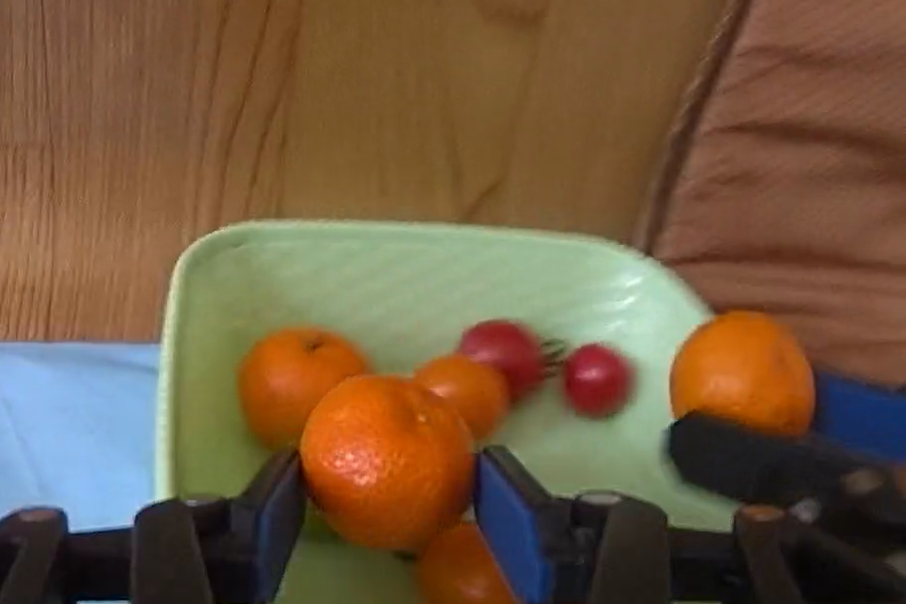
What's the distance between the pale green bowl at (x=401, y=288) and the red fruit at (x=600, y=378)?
~7.5 centimeters
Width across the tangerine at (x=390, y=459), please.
Around 3.3 centimeters, I'd say.
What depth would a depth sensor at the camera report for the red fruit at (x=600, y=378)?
It's about 24.8 centimeters away.
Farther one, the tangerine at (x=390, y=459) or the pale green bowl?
the pale green bowl
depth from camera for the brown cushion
Somewhere near 28.6 centimeters.
